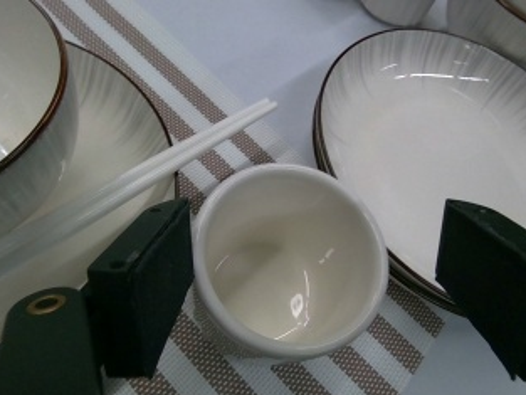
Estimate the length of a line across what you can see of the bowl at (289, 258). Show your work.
Physical size ≈ 6.3 cm
Edge pixels: (290, 165), (290, 360)
Size in the image = 360 − 165 = 195 px
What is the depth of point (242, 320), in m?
0.164
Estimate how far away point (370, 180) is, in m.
0.204
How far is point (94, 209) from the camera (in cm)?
13.8
